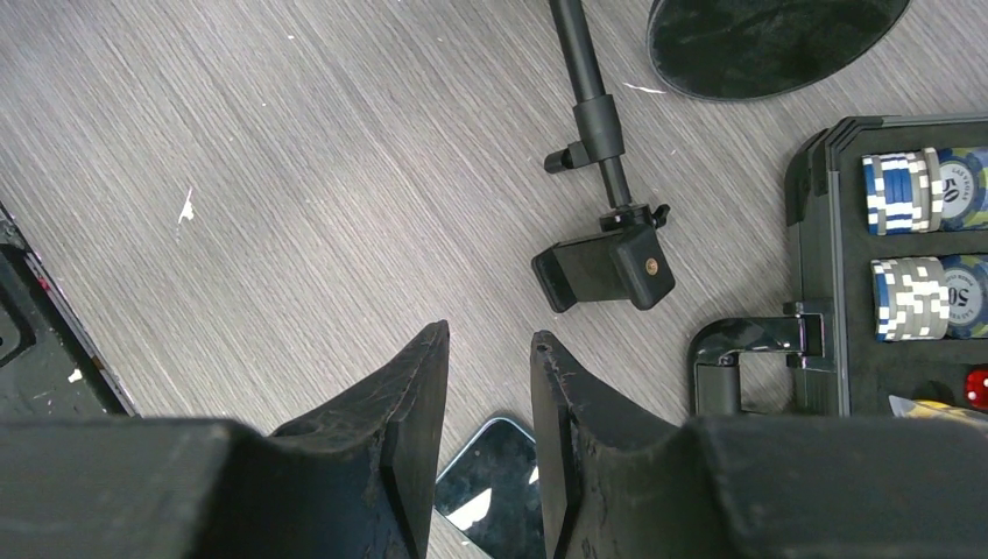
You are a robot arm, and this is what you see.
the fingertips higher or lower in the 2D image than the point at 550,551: higher
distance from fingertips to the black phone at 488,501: 18 cm
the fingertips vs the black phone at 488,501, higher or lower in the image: higher
